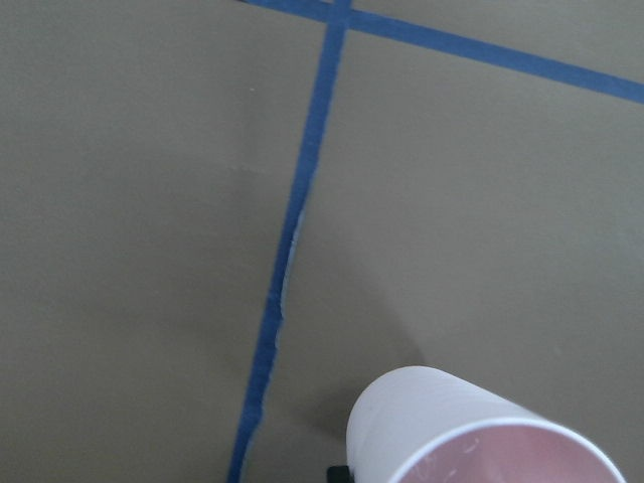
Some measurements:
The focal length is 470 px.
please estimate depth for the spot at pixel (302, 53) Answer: ~22.2 centimetres
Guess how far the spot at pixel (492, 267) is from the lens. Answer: ~22.9 centimetres
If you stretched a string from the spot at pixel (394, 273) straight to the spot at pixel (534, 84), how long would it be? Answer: ~11.8 centimetres
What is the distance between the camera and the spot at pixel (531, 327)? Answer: ~23.0 centimetres
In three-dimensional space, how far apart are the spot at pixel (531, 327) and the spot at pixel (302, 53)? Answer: ~17.3 centimetres
